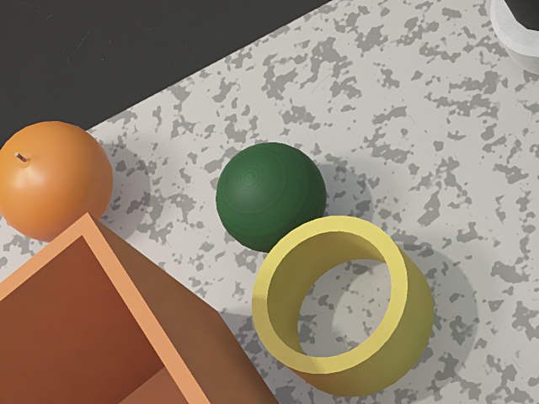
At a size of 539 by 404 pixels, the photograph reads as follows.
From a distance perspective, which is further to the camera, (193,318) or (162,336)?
(193,318)

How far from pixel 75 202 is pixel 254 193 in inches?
5.09

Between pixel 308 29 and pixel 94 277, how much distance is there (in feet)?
0.83

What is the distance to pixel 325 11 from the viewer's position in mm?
1153

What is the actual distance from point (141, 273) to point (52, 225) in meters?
0.16

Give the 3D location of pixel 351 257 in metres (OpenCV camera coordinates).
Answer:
(0.049, 0.033, 1.074)

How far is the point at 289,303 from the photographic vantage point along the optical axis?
41.99 inches

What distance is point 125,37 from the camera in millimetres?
1985

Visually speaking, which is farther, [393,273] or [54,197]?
[54,197]

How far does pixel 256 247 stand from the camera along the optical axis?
3.499 ft

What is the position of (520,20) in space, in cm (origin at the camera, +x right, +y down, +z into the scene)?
(14.6, -10.6, 104.6)

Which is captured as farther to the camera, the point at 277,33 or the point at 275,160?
the point at 277,33

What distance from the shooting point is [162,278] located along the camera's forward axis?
3.330ft

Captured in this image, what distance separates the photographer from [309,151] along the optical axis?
3.672 feet

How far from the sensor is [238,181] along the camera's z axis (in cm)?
105.3

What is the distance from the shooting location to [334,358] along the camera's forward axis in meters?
1.01

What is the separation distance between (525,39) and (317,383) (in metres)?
0.23

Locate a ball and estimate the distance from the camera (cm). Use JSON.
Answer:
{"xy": [269, 194], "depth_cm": 104.5}
